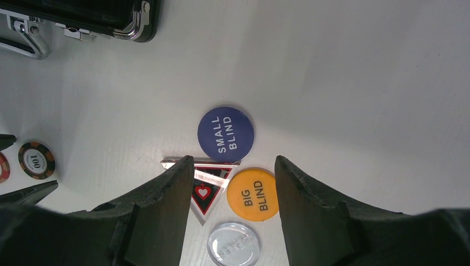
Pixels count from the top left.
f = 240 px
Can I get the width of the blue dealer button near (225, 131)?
The blue dealer button near (225, 131) measures 4.8 centimeters across.
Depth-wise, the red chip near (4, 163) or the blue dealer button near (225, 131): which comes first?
Of the red chip near (4, 163) and the blue dealer button near (225, 131), the camera is closer to the blue dealer button.
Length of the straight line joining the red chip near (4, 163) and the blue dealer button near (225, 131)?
The straight-line distance between the red chip near (4, 163) and the blue dealer button near (225, 131) is 24.3 centimeters.
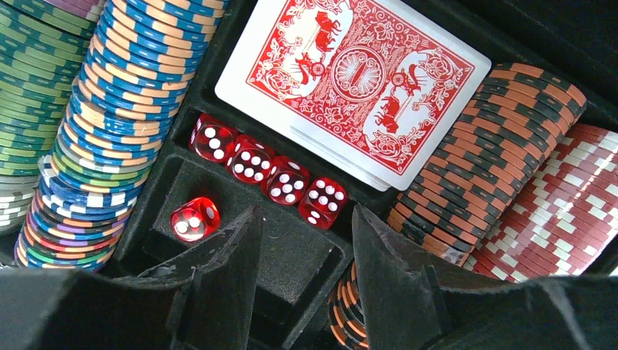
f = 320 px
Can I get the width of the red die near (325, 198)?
The red die near (325, 198) measures 1.7 centimeters across.
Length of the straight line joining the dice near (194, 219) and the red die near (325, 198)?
The straight-line distance between the dice near (194, 219) and the red die near (325, 198) is 6.5 centimeters.
